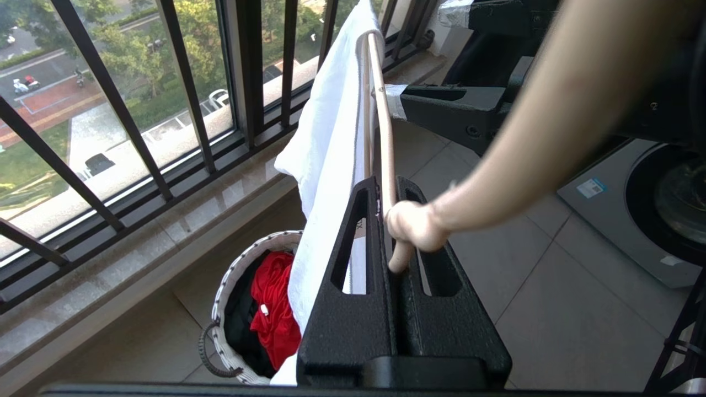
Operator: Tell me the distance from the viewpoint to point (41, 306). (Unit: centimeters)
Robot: Estimated at 64.5 centimeters.
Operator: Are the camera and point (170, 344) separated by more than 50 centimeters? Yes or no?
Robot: Yes.
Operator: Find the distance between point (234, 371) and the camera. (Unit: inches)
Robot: About 26.0 inches.
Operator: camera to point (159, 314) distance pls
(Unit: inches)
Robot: Roughly 34.0 inches.
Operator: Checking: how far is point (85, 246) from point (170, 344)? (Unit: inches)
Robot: Roughly 12.9 inches in a straight line.
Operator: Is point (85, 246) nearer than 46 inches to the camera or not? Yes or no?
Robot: Yes.
